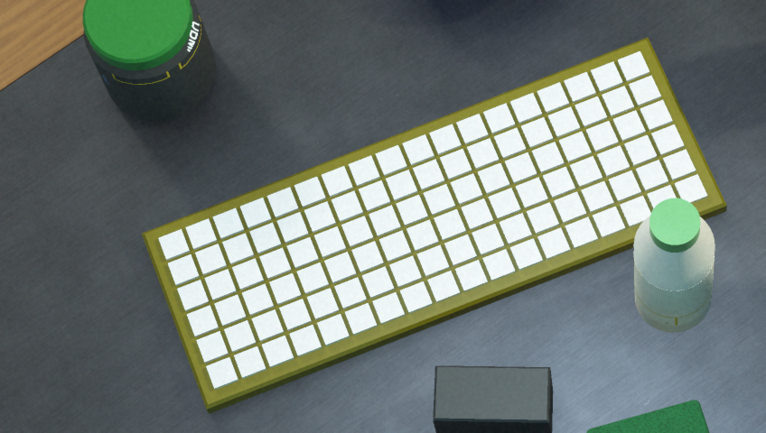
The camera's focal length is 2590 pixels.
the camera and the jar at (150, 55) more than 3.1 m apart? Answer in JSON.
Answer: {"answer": false}
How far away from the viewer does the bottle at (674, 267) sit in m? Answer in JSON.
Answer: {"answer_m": 1.56}
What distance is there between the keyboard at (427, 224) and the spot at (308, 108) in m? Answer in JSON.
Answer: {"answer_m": 0.12}
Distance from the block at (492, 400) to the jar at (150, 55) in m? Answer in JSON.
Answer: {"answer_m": 0.31}
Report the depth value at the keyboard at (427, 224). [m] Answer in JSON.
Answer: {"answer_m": 1.68}
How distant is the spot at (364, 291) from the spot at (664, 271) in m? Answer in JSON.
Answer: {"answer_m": 0.21}
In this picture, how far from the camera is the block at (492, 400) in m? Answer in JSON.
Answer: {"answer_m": 1.59}
